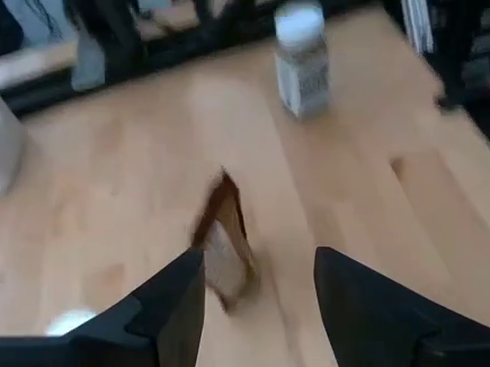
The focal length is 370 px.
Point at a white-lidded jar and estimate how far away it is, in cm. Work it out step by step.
Position in the image: (303, 62)
Edges: (276, 60), (326, 58)
Apparent span = √((326 - 276)² + (60 - 58)²) = 50 px
Actual span ≈ 5.1 cm
Distance from the camera = focal length · actual span / apparent span = 370 · 5.1 / 50 = 37.7 cm
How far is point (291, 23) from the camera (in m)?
0.343
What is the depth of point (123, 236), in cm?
38.6
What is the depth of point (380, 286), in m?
0.078
